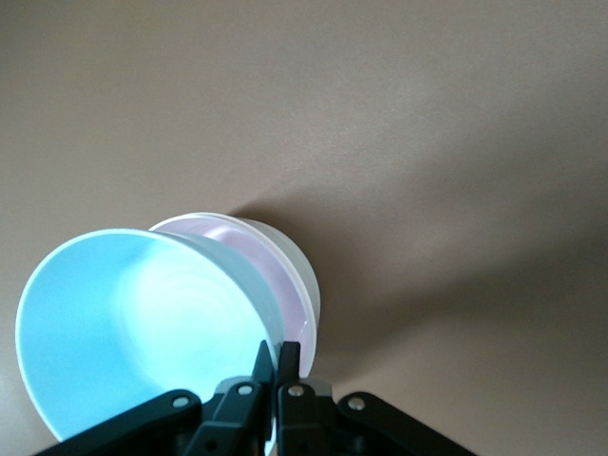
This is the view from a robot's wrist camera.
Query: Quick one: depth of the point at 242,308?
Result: 18.6 centimeters
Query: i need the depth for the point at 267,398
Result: 12.3 centimeters
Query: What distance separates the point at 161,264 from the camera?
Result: 18.7 centimeters
